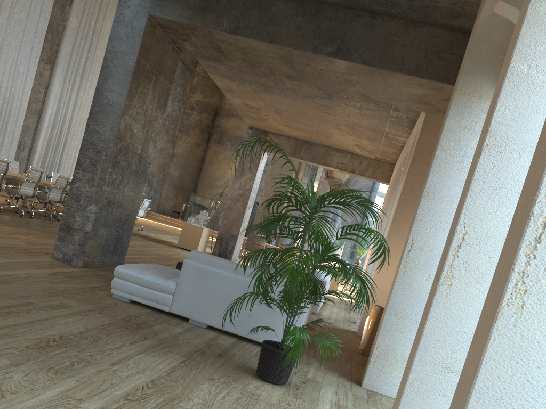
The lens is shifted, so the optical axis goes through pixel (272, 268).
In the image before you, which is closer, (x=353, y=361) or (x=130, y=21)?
(x=353, y=361)

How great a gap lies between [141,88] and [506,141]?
5.09 m

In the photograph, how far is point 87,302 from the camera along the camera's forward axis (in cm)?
442

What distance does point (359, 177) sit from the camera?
13.1m

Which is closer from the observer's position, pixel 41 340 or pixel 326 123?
pixel 41 340

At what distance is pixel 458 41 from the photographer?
5.19 metres

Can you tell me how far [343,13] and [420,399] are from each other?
15.4 ft

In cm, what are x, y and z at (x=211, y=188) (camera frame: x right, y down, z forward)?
(-364, -467, 2767)

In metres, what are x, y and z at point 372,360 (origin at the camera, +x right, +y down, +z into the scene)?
(0.91, 0.84, 4.28)

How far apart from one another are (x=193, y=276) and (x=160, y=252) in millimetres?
6042

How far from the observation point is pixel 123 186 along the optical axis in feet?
21.0

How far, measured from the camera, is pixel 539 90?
222cm

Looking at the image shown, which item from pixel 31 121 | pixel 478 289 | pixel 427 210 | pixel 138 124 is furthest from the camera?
pixel 31 121

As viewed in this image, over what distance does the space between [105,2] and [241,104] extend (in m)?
10.8

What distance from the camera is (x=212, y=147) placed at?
92.3 feet

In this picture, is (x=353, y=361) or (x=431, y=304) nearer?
(x=431, y=304)

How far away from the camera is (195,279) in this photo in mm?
4754

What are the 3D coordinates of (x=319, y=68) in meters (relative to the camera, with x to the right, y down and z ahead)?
(0.58, -2.49, 5.86)

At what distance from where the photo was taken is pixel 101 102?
5889 mm

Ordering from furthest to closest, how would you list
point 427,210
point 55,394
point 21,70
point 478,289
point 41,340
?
point 21,70, point 427,210, point 41,340, point 55,394, point 478,289

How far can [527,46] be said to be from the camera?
2219mm

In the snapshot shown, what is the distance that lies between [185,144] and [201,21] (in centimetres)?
2341

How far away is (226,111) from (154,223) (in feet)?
32.8
